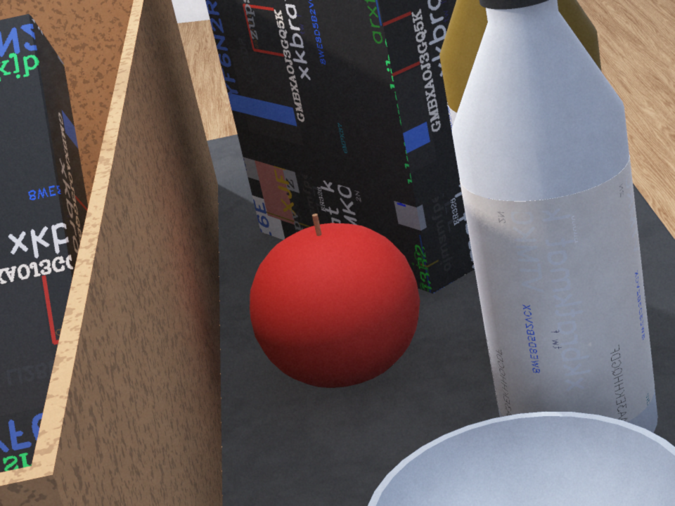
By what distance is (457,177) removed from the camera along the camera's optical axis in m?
0.691

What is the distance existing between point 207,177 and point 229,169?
91mm

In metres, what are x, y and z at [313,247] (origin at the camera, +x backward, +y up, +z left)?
(-0.605, 0.003, 0.011)

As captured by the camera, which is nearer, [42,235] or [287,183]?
[42,235]

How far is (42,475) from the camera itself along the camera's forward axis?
0.289 meters

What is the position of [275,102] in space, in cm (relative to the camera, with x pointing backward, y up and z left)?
(-74.1, 8.4, 3.5)

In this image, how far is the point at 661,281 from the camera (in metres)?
0.665

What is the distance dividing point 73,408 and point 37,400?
0.190 meters

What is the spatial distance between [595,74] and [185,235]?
234mm

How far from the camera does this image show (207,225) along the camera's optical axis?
76.4 centimetres

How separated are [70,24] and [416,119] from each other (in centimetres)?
28.7

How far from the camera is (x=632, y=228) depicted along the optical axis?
20.20 inches

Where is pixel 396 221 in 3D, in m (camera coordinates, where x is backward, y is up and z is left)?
(-0.697, 0.017, -0.031)

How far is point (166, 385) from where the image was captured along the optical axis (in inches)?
18.91

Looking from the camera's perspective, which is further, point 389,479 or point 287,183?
point 287,183

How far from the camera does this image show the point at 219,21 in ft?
2.466

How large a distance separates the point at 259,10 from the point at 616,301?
291mm

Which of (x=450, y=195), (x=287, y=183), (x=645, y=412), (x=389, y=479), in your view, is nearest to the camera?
(x=389, y=479)

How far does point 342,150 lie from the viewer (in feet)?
2.324

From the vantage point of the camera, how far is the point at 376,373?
24.16 inches

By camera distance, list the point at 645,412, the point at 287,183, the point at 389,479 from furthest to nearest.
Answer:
1. the point at 287,183
2. the point at 645,412
3. the point at 389,479

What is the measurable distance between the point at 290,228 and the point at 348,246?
0.612ft

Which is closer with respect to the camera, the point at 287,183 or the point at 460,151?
the point at 460,151
